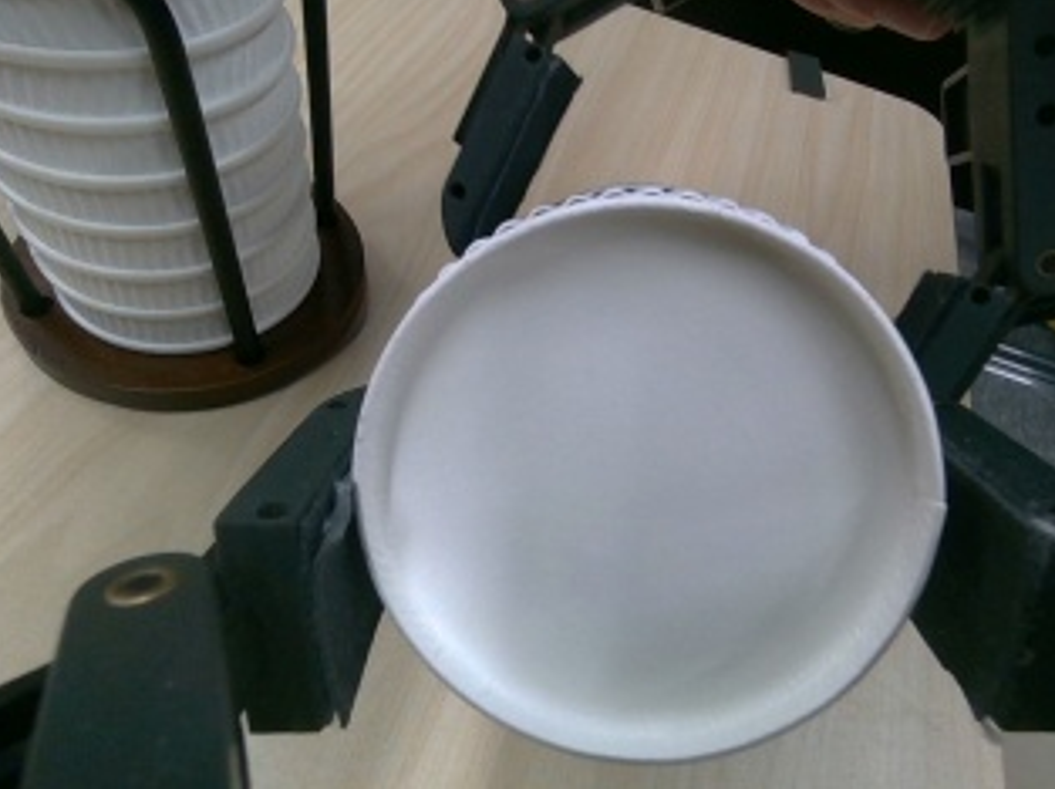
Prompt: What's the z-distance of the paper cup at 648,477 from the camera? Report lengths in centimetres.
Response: Roughly 7.8 cm

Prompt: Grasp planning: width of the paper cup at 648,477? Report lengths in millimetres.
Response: Roughly 59 mm

